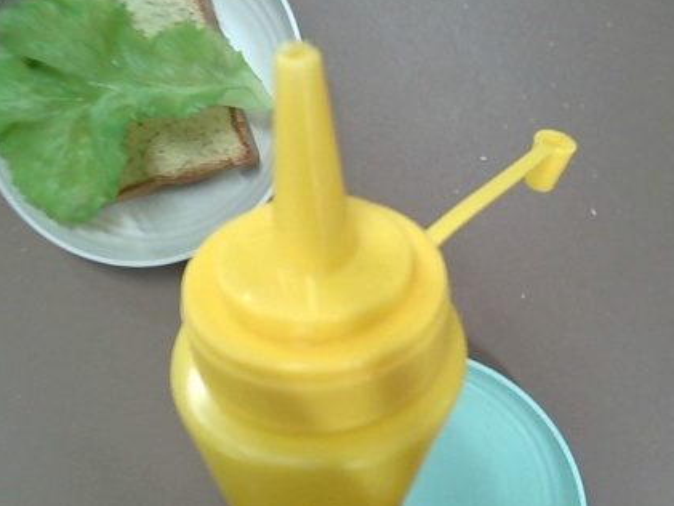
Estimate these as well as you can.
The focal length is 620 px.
A string stretched from pixel <260, 85> to the yellow squeeze bottle located at <316, 401> would measure 0.299 m.
The distance between the lens and the yellow squeeze bottle located at <316, 401> is 0.079 m.
Along the camera's viewing axis, pixel <599, 13> is 0.334 m out.
Of pixel <258, 449> and pixel <210, 212>, the shallower in depth is pixel <258, 449>.
The distance from the camera to pixel <111, 498> comes out to 0.399 m.
In this photo, of pixel <229, 378> and pixel <240, 76>, the one closer to the camera is pixel <229, 378>.
The distance between the lens and pixel <260, 85> is 0.353 m.
